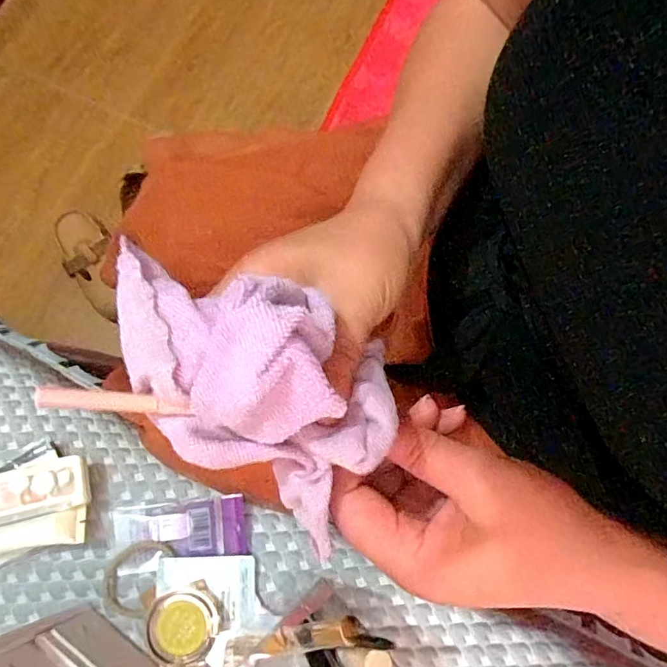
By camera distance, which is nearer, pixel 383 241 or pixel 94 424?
pixel 383 241

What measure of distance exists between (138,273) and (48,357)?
370 millimetres

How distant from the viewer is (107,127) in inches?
43.78

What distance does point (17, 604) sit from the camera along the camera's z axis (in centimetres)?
35.0

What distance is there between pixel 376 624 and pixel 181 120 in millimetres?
1011

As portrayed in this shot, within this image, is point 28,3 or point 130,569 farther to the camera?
point 28,3

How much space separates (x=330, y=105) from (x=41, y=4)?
66.1 cm

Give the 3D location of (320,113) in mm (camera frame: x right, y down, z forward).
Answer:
(-29, -472, 1110)

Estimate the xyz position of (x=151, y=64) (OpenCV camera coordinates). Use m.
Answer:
(-0.392, -0.577, 1.107)

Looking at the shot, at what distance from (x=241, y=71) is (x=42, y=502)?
101.5 centimetres

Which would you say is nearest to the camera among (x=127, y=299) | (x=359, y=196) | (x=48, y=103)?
(x=127, y=299)

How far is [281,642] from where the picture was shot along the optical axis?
344 millimetres

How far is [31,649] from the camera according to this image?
28.0 centimetres

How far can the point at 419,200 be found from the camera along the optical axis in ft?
0.857

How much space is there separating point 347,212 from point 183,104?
37.76 inches

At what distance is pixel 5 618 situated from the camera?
34.7cm

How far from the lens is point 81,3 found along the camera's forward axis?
1.163 meters

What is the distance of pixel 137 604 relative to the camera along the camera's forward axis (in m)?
0.348

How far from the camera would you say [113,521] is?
1.197 ft

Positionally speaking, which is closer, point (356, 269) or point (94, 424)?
point (356, 269)

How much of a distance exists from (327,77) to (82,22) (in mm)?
574

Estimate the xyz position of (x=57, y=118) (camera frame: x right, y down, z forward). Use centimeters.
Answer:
(-58.3, -45.2, 107.4)

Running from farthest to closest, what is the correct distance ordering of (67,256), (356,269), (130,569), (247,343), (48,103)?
(48,103), (67,256), (130,569), (356,269), (247,343)
